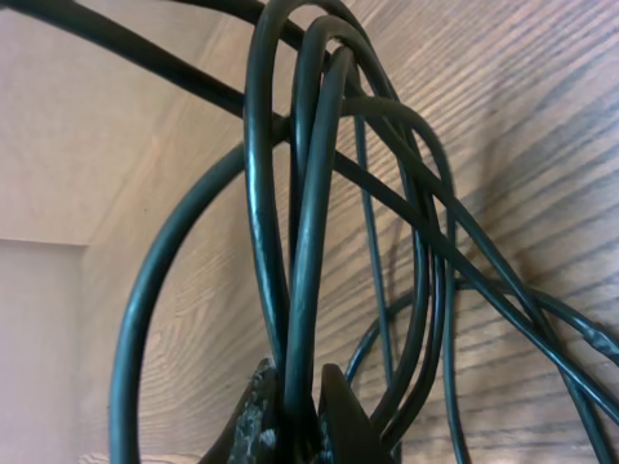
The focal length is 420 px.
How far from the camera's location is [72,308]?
32.96 inches

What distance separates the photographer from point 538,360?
0.481ft

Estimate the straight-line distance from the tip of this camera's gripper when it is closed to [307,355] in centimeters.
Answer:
3.2

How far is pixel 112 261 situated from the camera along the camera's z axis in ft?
2.170

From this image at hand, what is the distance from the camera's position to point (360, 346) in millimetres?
214

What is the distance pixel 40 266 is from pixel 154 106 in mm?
524

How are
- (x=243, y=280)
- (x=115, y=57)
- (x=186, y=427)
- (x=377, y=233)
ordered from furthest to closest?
(x=115, y=57), (x=186, y=427), (x=243, y=280), (x=377, y=233)

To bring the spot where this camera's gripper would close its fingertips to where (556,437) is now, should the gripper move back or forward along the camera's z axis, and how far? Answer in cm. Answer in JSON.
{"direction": "forward", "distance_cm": 4.6}

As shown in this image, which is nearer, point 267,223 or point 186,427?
point 267,223

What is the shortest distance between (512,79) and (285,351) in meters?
0.149

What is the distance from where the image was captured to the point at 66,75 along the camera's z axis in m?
0.432

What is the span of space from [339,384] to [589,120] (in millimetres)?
127

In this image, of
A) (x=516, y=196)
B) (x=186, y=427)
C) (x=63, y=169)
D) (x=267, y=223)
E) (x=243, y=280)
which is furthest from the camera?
(x=63, y=169)

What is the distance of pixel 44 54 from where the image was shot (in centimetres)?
40.4

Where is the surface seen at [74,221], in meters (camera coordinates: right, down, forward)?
(-0.411, -0.019, 0.730)

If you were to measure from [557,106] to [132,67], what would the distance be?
419 mm

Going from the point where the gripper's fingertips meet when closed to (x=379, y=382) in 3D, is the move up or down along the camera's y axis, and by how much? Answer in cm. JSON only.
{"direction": "down", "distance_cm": 3.9}

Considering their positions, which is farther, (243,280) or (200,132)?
(200,132)

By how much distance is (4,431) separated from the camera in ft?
2.343

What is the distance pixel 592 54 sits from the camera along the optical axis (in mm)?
140

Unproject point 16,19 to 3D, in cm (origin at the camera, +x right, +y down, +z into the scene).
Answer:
(-25.7, -18.6, 36.5)

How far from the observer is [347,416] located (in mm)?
67

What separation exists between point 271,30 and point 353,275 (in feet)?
0.540

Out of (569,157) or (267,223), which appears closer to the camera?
(267,223)

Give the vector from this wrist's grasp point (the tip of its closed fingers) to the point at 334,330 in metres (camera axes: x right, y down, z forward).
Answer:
(0.013, 0.020, 0.138)

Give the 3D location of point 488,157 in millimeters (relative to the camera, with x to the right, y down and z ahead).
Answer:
(72, -30, 168)
